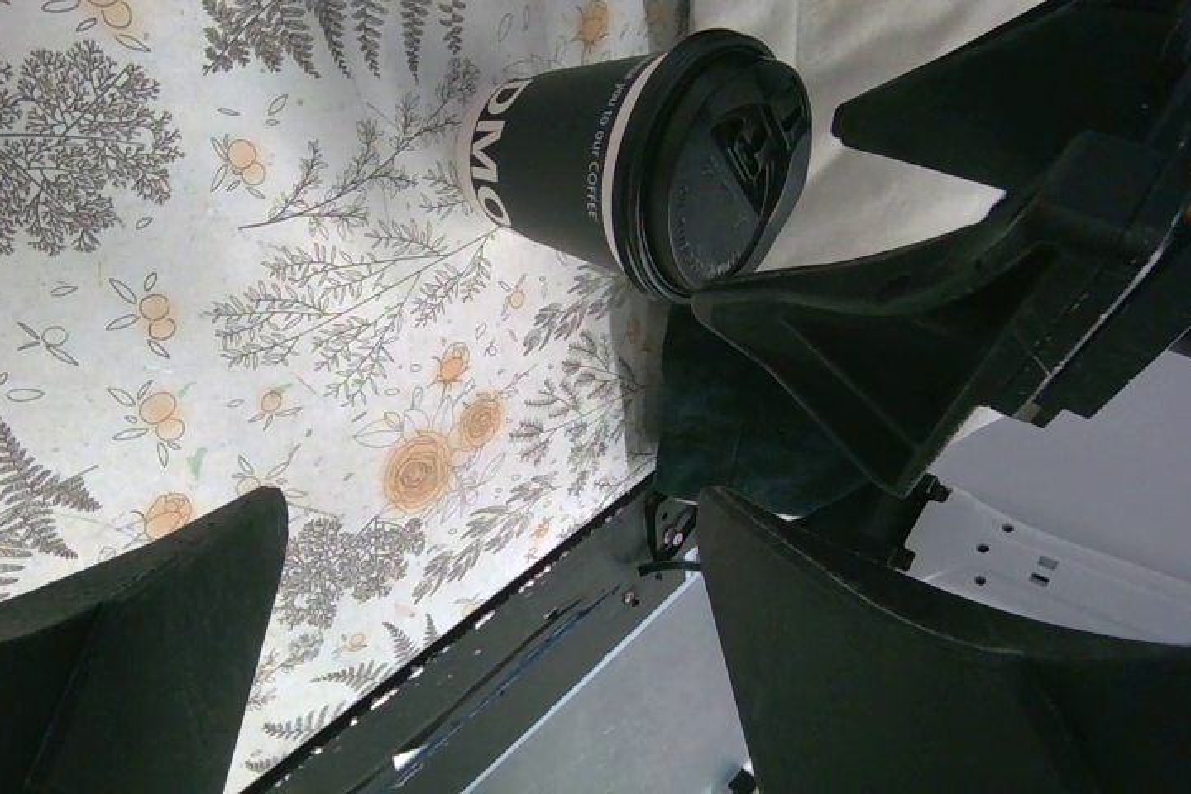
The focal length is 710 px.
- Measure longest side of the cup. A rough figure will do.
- 13 cm
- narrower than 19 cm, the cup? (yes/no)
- Yes
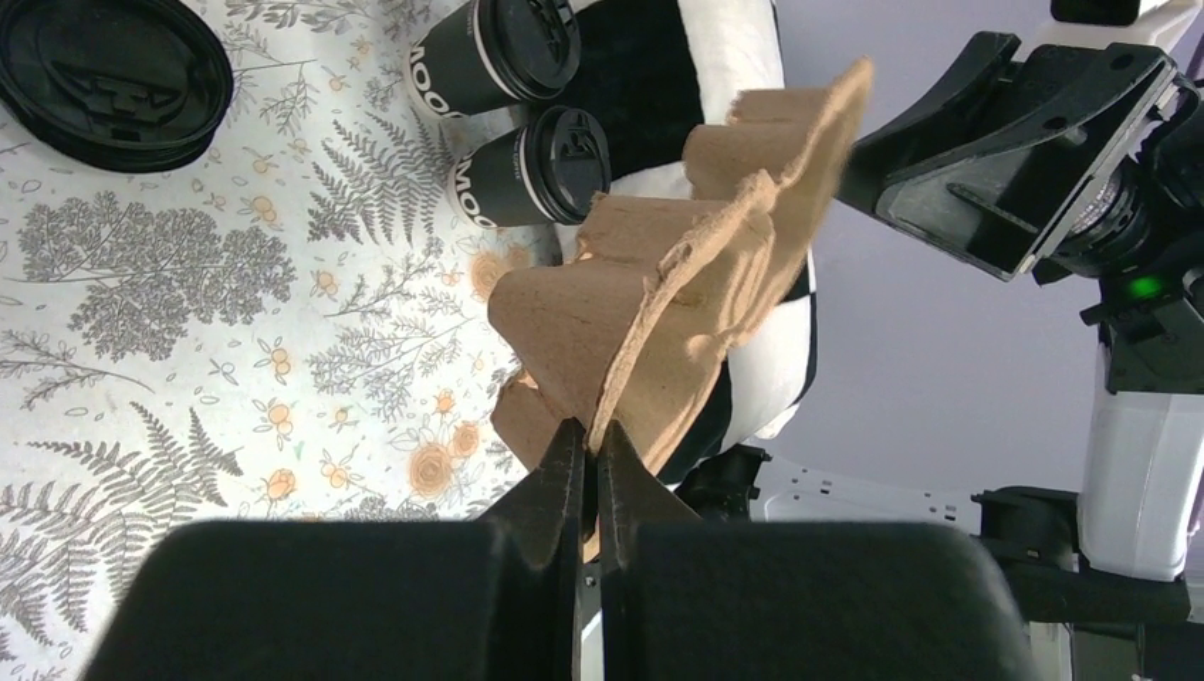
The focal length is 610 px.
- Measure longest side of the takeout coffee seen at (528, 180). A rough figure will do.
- 13 cm
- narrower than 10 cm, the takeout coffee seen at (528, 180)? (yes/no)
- Yes
